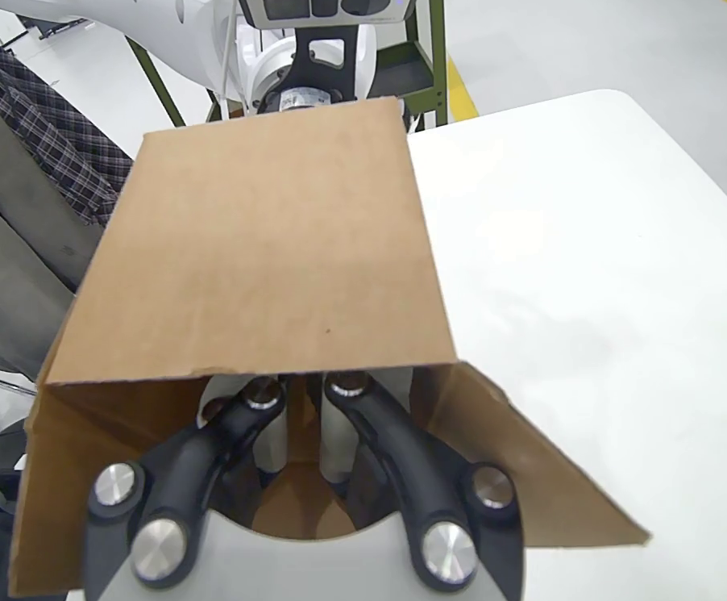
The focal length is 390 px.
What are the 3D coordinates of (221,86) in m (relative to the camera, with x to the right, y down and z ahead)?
(-0.113, -0.170, 0.283)

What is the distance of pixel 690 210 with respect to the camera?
1.188ft

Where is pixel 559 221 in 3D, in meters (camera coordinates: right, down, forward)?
(0.193, -0.080, 0.391)

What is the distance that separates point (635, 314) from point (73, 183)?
0.765 meters

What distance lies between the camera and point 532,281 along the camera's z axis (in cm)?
36.0

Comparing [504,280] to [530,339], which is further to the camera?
[504,280]

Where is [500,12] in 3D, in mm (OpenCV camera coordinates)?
(708, -1482, 1904)

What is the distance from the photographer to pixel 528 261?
0.373 m

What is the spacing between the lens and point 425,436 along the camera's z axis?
79 mm

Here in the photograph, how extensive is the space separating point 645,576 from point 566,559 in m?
0.044

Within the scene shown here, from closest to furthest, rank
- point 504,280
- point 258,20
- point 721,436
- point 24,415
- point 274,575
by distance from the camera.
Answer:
1. point 274,575
2. point 258,20
3. point 721,436
4. point 504,280
5. point 24,415

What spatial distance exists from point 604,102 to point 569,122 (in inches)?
2.21

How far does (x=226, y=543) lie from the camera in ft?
0.204

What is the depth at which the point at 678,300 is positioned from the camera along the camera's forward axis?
0.319 meters

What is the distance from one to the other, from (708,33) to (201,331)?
7.378 feet

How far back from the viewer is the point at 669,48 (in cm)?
144.6

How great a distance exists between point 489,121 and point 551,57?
1447mm

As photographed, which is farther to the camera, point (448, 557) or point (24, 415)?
point (24, 415)

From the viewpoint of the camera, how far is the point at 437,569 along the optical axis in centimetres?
5.9

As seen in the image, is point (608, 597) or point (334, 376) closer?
point (334, 376)

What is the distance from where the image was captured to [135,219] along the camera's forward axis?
0.101 m

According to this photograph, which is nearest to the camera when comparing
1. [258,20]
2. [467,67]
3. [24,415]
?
[258,20]

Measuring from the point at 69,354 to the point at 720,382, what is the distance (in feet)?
1.244
